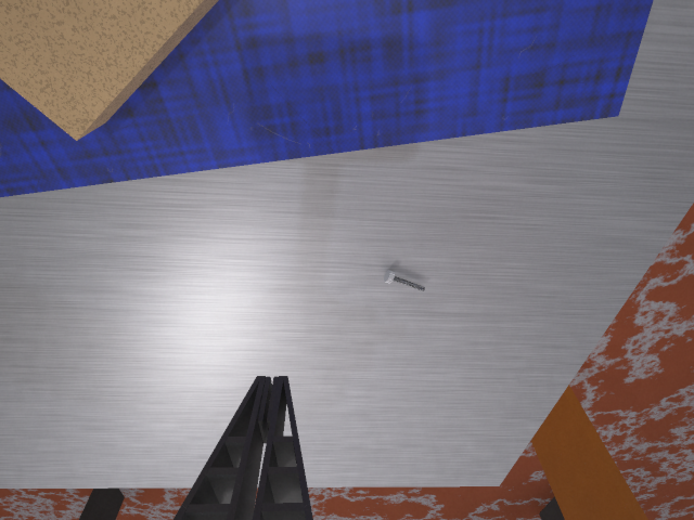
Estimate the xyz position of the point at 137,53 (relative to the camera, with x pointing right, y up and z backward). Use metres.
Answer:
(-0.069, 0.068, -0.124)

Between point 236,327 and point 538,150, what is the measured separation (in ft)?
0.636

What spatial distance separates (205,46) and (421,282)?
15.5cm

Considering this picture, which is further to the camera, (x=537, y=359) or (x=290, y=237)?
(x=537, y=359)

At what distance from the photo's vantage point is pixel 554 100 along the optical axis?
160mm

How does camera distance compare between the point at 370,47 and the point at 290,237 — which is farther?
the point at 290,237

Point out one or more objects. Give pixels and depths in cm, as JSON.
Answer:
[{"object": "bolt", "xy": [392, 276], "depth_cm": 20.7}]

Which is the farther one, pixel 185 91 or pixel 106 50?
pixel 185 91

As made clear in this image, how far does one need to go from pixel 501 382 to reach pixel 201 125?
0.857 feet

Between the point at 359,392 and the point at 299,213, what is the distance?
0.157 m

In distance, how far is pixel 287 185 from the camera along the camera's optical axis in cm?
18.0

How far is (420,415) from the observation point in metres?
0.303

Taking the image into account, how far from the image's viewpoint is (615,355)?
4.875ft

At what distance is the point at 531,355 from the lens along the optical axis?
0.859 feet

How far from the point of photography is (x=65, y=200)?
18.1cm

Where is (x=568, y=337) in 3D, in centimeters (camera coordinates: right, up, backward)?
(14.9, -5.2, -25.2)

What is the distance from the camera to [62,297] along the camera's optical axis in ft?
0.713

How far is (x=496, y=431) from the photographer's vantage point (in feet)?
1.054
